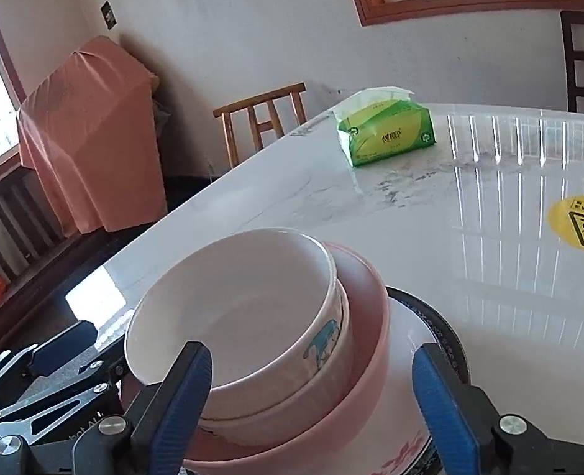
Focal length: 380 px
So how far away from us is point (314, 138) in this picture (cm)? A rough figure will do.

71 cm.

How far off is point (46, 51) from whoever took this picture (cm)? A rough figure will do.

215 cm.

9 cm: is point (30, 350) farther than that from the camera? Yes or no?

Yes.

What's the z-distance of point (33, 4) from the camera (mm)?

1950 mm.

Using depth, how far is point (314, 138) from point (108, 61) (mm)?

1933 mm.

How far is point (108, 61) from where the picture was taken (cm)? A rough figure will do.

197 cm.

